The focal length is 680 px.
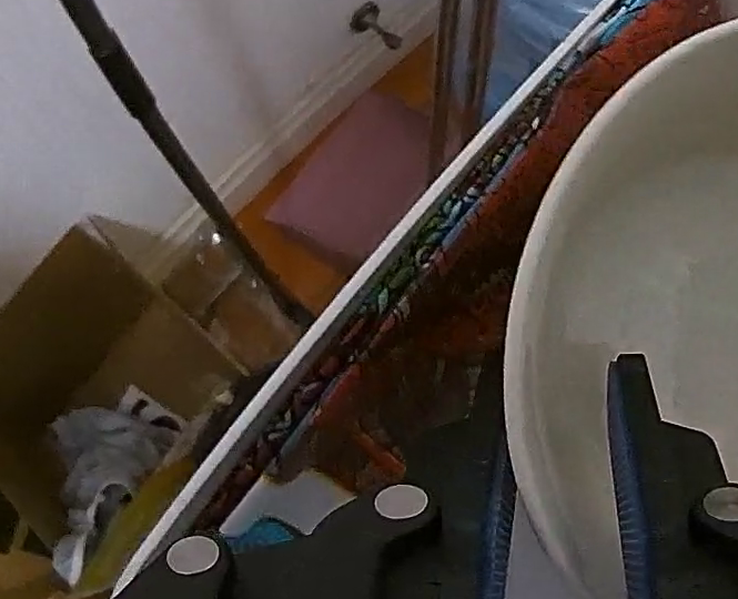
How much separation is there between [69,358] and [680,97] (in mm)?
876

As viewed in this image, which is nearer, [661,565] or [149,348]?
[661,565]

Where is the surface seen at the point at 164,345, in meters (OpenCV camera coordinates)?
(-0.276, 0.065, 0.885)

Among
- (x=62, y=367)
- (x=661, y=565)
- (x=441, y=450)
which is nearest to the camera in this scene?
(x=661, y=565)

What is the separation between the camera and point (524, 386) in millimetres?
91

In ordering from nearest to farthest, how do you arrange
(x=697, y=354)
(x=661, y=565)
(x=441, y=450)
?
(x=661, y=565) → (x=441, y=450) → (x=697, y=354)

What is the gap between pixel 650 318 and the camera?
137 mm

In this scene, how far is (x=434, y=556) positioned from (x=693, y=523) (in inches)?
1.18

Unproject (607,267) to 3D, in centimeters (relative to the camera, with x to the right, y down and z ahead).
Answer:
(4.8, -0.6, 13.2)

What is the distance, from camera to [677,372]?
0.14 m

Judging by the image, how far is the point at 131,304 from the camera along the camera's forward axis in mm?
870

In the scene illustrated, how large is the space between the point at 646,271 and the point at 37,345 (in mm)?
805

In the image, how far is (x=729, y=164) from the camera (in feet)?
0.41

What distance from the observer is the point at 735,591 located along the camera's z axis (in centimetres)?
6.1

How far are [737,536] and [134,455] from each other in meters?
0.84

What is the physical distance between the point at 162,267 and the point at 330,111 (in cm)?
31.9

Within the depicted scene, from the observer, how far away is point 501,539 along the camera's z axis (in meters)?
0.08

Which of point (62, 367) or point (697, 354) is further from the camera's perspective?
point (62, 367)

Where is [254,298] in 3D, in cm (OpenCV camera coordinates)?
(-15.9, 0.2, 93.4)

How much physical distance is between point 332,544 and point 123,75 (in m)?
0.36

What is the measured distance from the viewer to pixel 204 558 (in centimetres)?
7.7

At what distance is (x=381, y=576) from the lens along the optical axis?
7.2 cm
